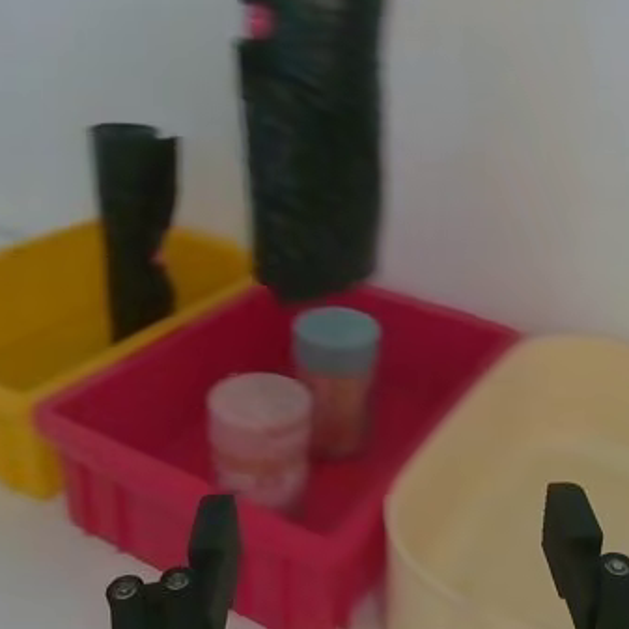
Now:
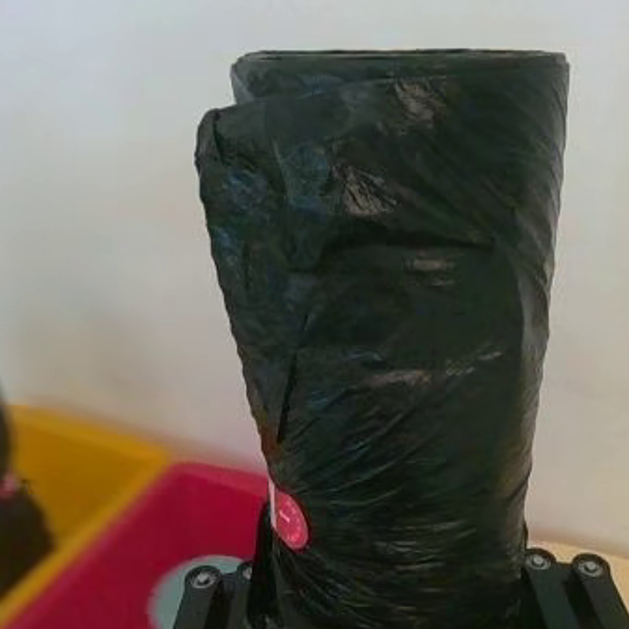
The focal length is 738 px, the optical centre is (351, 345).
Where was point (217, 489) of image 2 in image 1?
hidden
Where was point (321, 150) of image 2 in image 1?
out of view
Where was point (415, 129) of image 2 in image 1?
out of view
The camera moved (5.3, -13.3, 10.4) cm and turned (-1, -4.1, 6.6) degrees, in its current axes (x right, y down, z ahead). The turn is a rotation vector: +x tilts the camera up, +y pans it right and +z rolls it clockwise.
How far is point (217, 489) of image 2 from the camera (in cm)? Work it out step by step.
Same point in image 1: hidden, so can't triangulate
Estimated depth: about 41.3 cm
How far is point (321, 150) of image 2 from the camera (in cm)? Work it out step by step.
Same point in image 1: out of view, so can't triangulate
Estimated depth: about 8.0 cm
